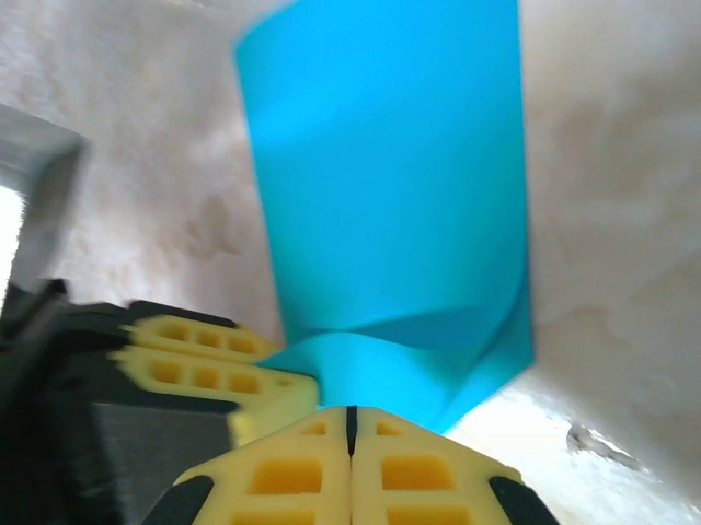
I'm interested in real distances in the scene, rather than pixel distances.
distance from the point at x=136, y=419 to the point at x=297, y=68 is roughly eleven centimetres
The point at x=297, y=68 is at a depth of fourteen centimetres.
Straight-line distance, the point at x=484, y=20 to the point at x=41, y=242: thirteen centimetres.
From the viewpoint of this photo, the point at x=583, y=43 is eight centimetres away.
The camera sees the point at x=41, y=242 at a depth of twelve centimetres.
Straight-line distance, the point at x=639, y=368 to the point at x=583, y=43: six centimetres.
